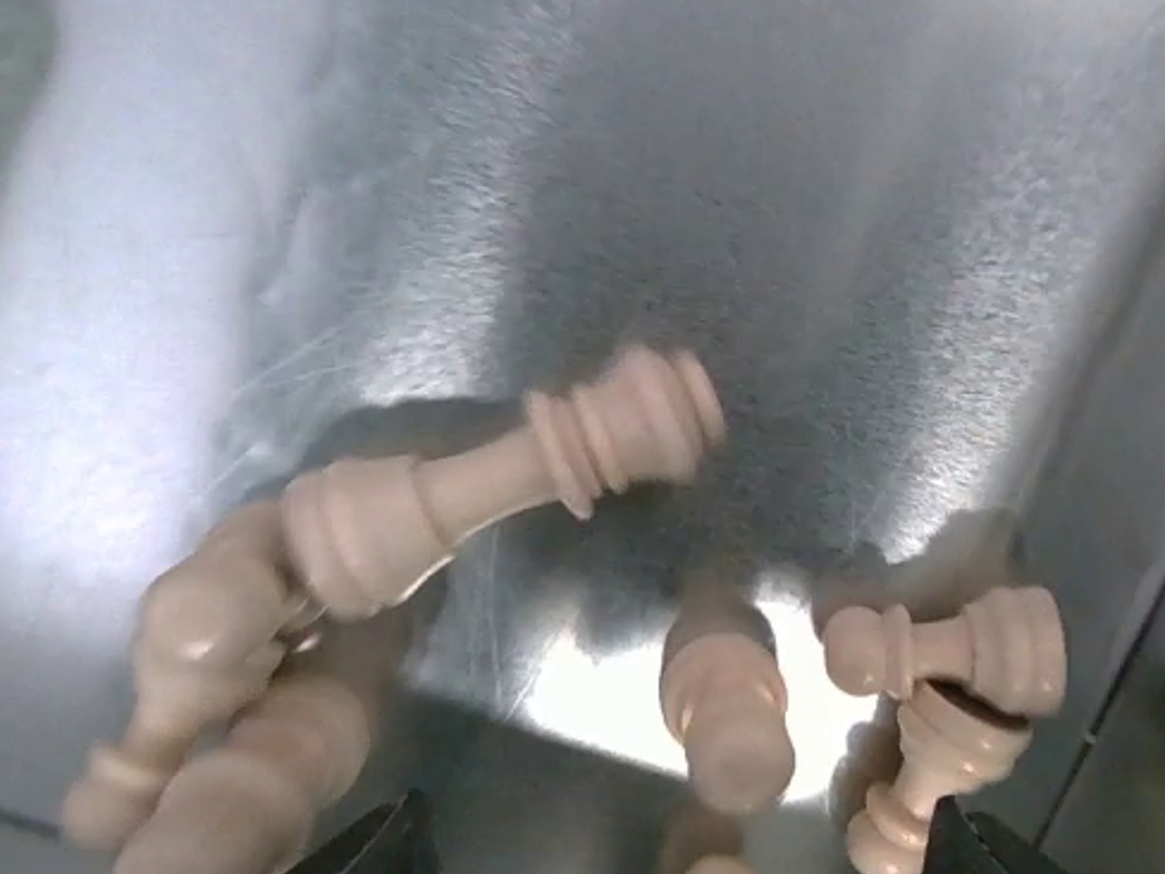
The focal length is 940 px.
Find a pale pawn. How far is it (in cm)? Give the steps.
Pixel: (1001, 648)
Edges: (827, 651), (1063, 651)
Size in pixels = 1063 − 827 = 236 px
True size ≈ 2.8 cm
Depth = focal length × true size / size in pixels = 940 × 2.8 / 236 = 11.2 cm
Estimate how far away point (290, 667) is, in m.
0.118
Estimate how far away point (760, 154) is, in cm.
11.1
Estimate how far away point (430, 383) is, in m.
0.114
